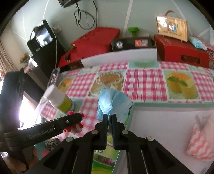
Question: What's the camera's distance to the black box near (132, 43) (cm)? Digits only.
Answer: 29.1

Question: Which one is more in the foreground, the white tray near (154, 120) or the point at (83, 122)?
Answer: white tray near (154, 120)

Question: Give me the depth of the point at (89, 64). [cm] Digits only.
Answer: 44.3

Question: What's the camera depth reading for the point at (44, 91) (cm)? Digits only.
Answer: 62.1

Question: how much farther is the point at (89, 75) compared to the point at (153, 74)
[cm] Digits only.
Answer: 11.5

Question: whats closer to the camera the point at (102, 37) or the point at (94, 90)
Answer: point at (94, 90)

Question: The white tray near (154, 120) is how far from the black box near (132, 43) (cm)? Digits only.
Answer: 30.7

